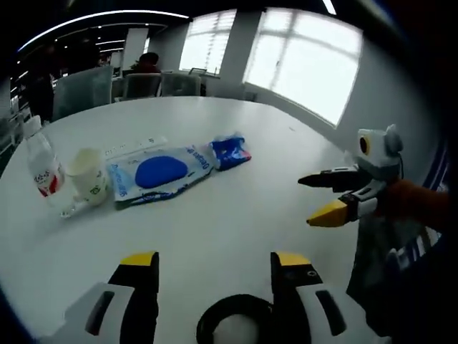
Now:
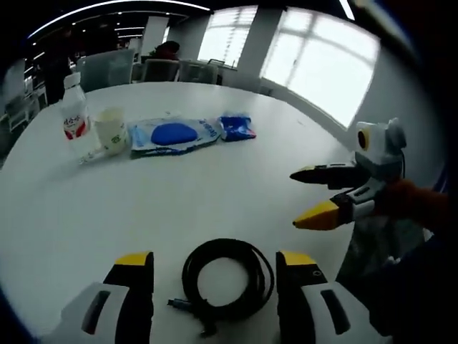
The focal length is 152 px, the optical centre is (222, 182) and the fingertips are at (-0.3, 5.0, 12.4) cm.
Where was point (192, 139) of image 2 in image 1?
[183, 175]
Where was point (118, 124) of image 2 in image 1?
[94, 173]
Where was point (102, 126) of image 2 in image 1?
[77, 177]
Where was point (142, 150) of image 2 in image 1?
[126, 200]
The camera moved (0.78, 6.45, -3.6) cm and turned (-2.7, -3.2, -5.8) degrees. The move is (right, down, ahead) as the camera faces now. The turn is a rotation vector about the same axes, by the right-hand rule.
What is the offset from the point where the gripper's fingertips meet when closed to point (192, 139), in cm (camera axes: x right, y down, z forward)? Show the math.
Match in image 1: (183, 175)
Lens distortion: too large to triangulate
Depth by eye ≈ 33.4 cm
Right of the camera ≈ -6.7 cm
Down from the camera ≈ -9.8 cm
From the fingertips = (right, down, depth) - fingertips = (-6.7, -9.8, 33.4) - (-0.3, 5.0, 12.4) = (-6.4, -14.8, 21.0) cm
Would closing now pinch that exact spot? no
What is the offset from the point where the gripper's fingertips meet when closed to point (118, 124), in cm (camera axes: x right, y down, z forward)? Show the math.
Match in image 1: (94, 173)
Lens distortion: too large to triangulate
Depth by eye ≈ 21.3 cm
Right of the camera ≈ -18.7 cm
Down from the camera ≈ -10.5 cm
From the fingertips = (right, down, depth) - fingertips = (-18.7, -10.5, 21.3) - (-0.3, 5.0, 12.4) = (-18.4, -15.5, 8.9) cm
Would closing now pinch that exact spot? no
